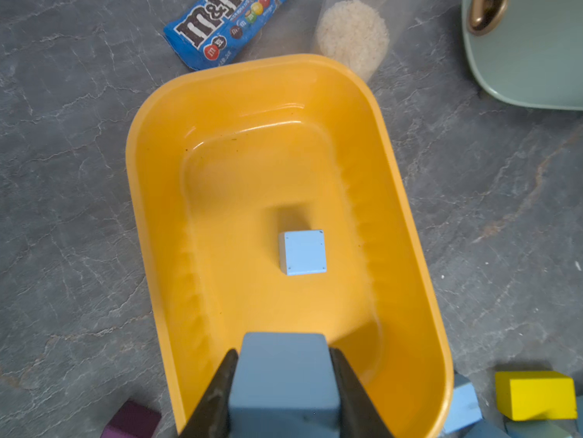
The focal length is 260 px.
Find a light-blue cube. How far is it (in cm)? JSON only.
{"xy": [302, 245], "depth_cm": 18.9}
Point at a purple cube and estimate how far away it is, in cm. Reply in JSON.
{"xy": [134, 422], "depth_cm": 17.7}
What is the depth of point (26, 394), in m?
0.19
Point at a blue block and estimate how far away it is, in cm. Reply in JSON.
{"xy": [283, 398], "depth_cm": 7.0}
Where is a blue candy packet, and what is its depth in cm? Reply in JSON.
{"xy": [227, 17], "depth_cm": 22.9}
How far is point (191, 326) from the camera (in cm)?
17.7
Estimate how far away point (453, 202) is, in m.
0.25
